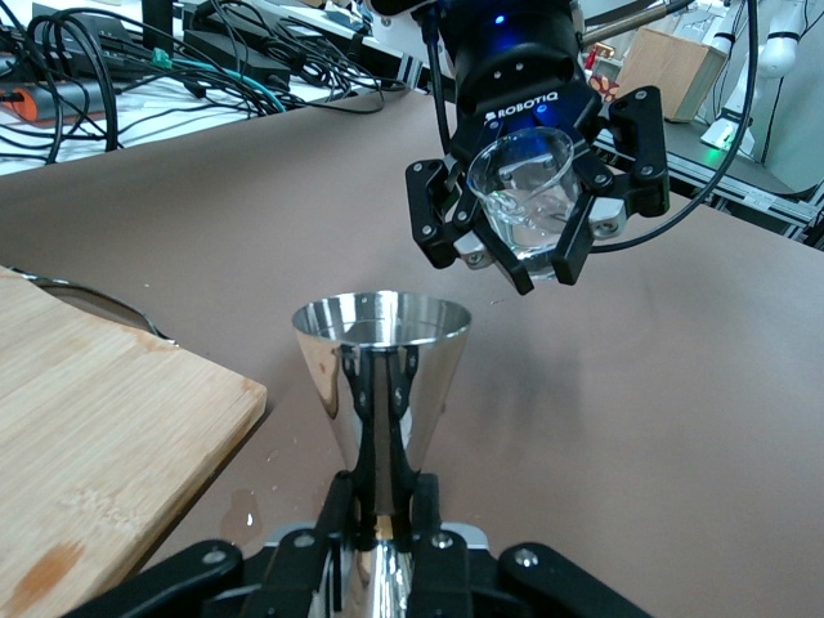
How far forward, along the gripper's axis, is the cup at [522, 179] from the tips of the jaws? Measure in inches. 4.0in
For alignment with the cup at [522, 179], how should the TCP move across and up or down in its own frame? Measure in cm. 6.4cm to the right, 12.3cm up
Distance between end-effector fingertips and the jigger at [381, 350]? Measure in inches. 2.8in
